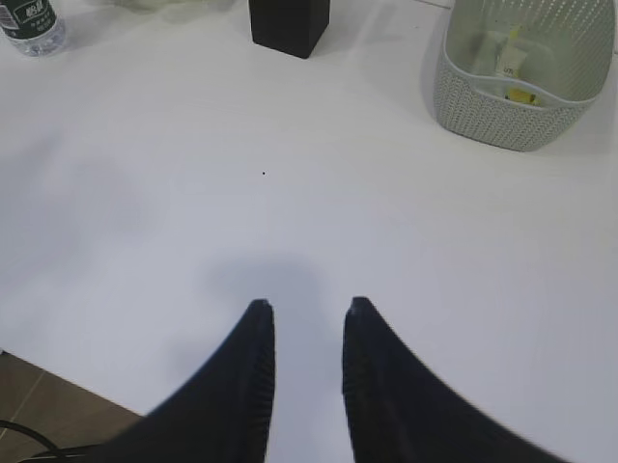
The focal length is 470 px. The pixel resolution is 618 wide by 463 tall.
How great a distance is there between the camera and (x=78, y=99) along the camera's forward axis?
53.0cm

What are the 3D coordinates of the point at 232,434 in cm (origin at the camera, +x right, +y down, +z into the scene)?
(-1.1, 3.0, 6.5)

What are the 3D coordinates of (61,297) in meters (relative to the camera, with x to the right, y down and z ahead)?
(-0.217, 0.074, 0.416)

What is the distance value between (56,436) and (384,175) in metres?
0.998

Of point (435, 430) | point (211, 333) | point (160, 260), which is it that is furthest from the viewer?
point (160, 260)

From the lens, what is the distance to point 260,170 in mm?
485

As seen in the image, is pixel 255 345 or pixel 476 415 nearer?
pixel 476 415

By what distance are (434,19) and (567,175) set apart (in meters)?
0.260

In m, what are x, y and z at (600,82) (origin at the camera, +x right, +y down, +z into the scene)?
(0.266, -0.120, 0.439)

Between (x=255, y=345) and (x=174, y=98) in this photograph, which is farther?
(x=174, y=98)

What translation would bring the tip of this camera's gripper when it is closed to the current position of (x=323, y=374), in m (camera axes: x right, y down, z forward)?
(0.011, 0.106, 0.265)

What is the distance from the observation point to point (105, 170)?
483mm

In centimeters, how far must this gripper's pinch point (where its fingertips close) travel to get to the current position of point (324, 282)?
30.7

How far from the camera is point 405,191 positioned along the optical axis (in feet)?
1.557

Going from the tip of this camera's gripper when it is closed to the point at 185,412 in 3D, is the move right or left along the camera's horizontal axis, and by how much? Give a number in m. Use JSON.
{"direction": "left", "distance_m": 0.017}

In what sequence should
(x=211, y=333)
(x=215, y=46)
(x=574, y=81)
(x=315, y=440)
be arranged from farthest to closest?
(x=215, y=46), (x=574, y=81), (x=211, y=333), (x=315, y=440)

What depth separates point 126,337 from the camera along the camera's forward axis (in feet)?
1.311

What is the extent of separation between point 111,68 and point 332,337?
0.401 meters

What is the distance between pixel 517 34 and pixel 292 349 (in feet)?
1.521

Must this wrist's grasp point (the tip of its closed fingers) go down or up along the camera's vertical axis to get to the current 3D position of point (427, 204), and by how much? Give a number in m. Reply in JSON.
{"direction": "up", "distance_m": 0.033}

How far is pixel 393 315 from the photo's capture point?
41.1 cm

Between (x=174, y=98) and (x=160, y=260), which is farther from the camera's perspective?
(x=174, y=98)

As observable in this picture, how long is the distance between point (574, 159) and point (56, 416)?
113.6cm

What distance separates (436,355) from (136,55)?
0.470 meters

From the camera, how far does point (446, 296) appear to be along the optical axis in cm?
41.9

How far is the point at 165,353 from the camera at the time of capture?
39.3cm

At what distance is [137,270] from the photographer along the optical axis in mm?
429
